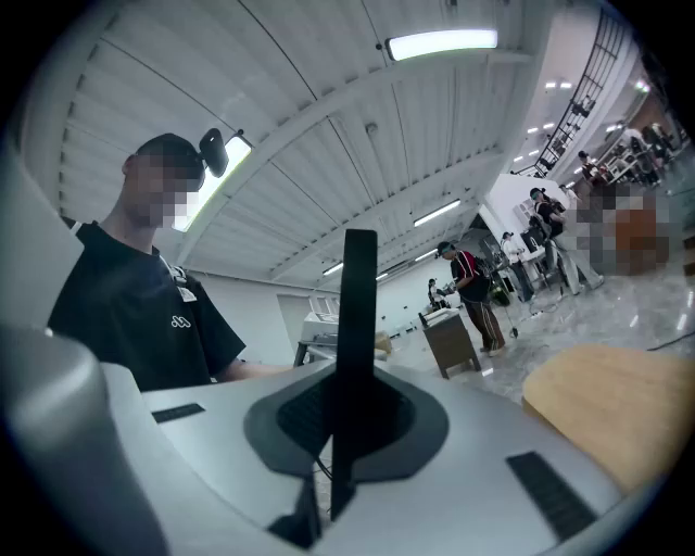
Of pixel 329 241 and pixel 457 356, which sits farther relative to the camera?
pixel 329 241

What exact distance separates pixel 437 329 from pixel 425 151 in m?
2.48

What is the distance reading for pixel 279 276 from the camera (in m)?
3.33

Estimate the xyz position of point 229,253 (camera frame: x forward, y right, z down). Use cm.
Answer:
(233.6, -200.9, -41.3)

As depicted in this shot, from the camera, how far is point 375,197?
100.98 inches

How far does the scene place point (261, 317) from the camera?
2.95m

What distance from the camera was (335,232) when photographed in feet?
9.72

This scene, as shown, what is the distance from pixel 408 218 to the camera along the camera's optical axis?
3662 millimetres

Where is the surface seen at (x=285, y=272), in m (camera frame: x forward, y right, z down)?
(3.279, -1.378, -0.134)

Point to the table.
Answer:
(619,402)

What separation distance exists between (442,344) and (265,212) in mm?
2795

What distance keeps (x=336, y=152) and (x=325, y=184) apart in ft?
1.49

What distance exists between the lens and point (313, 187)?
6.371ft

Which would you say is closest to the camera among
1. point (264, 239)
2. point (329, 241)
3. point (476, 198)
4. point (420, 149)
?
point (420, 149)

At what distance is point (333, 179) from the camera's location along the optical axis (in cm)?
194.8

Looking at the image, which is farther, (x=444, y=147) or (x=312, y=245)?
(x=312, y=245)

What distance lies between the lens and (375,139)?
1.58 meters

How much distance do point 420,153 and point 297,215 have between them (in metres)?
2.06
